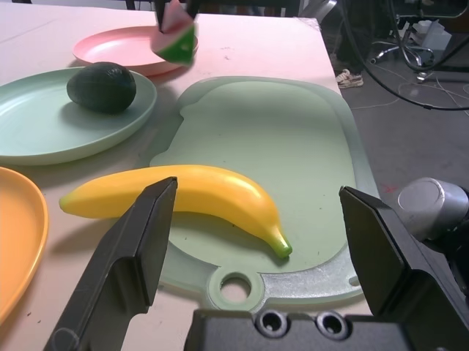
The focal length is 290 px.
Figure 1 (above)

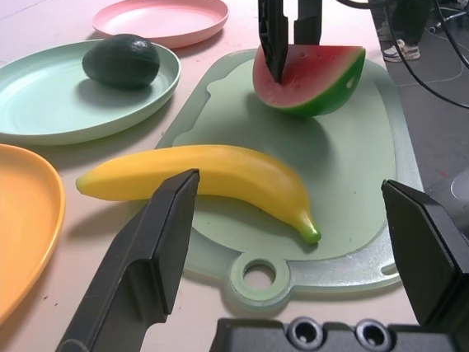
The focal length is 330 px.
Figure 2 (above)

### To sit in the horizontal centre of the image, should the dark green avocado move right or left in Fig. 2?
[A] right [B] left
[A]

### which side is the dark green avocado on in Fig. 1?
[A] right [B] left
[B]

